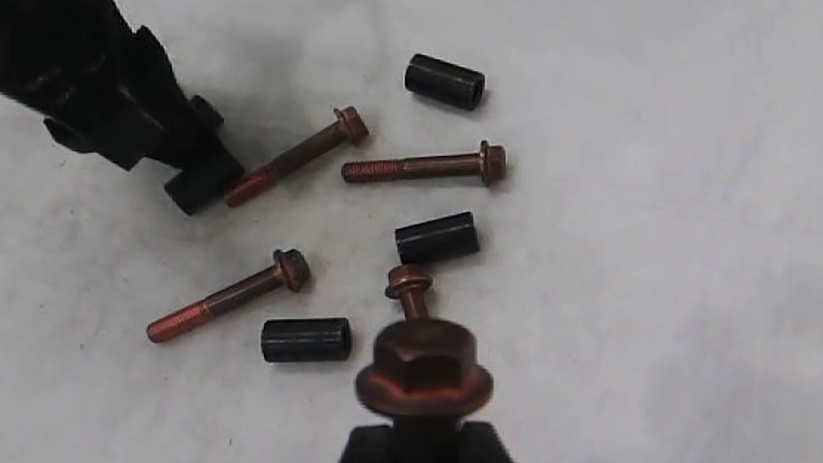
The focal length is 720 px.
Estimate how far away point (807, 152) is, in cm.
30.6
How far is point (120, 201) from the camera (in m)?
0.342
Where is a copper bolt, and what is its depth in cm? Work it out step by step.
Location: (488, 163)
Opposite edges: (373, 161), (506, 164)
Apparent span = sqrt((506 - 373)^2 + (164 - 161)^2) = 133 px
Real span ≈ 5.9 cm
Distance from the camera = focal length * real span / apparent span = 720 * 5.9 / 133 = 31.9 cm
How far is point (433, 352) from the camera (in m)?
0.097
